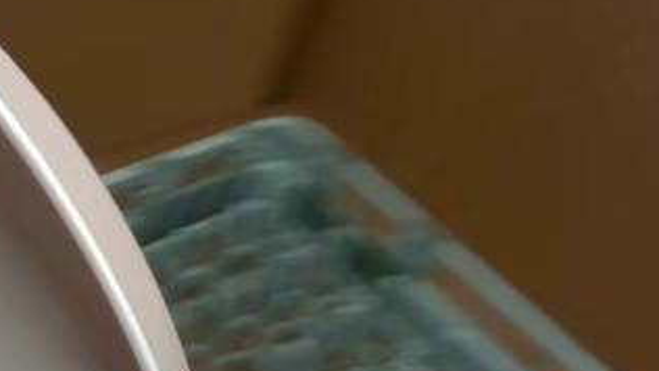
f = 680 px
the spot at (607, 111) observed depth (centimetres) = 58.4
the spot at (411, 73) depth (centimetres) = 68.1
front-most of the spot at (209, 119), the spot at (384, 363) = spot at (384, 363)
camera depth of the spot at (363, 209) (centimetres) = 53.5
